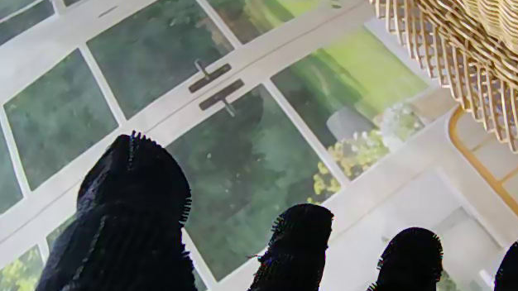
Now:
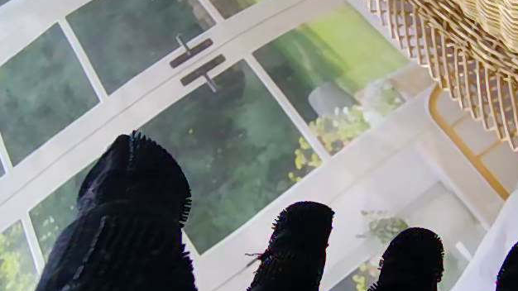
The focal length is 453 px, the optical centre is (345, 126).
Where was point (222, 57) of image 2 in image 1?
[240, 82]
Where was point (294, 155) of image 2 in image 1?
[313, 180]
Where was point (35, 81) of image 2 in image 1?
[55, 106]
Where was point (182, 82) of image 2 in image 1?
[201, 106]
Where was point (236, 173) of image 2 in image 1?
[254, 198]
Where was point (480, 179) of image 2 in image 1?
[502, 205]
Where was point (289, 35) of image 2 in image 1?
[306, 59]
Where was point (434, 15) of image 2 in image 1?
[455, 34]
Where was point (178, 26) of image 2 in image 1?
[196, 50]
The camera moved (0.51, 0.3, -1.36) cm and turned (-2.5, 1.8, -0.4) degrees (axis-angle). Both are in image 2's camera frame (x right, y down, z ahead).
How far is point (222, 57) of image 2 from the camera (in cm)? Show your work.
Same point in image 1: (240, 82)
Lens distortion: small
Corrected for the turn = (240, 82) rotated by (2.5, -1.8, 0.4) degrees = (225, 61)
Parallax in y = 61 - 57 = 4 px, too small to triangulate
Depth: about 70.5 cm
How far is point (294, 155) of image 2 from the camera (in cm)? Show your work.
Same point in image 1: (313, 180)
Lens distortion: small
Corrected for the turn = (313, 180) rotated by (2.5, -1.8, 0.4) degrees = (299, 160)
Parallax in x = 299 - 294 = 5 px, too small to triangulate
Depth: about 61.7 cm
